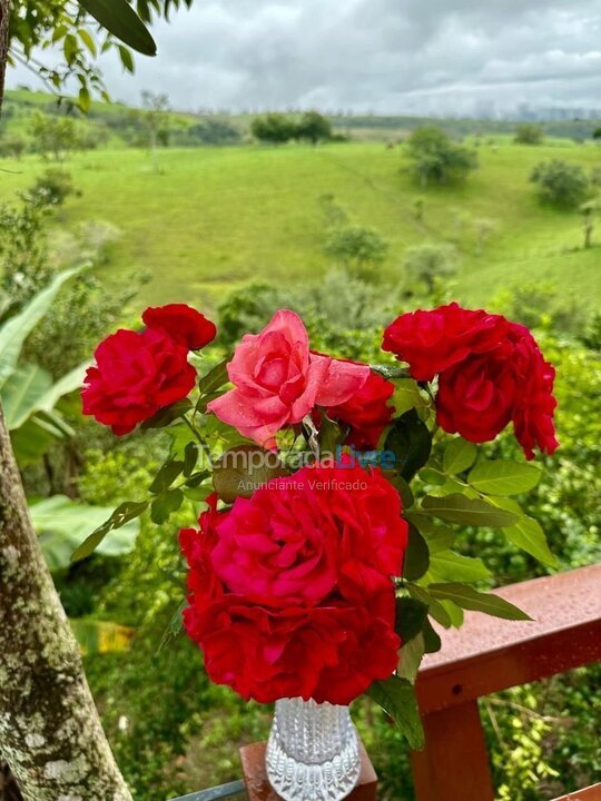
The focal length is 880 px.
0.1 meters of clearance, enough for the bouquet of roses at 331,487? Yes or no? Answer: No.
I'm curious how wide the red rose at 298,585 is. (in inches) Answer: Maybe 5.7 inches.
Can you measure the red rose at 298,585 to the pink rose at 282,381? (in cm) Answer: Estimated: 12.8 centimeters.
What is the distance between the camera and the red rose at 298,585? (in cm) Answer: Depth: 52.2 centimeters.
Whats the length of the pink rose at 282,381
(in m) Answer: Around 0.104 meters long.
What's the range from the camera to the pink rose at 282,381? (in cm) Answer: I'd estimate 56.1 centimeters.
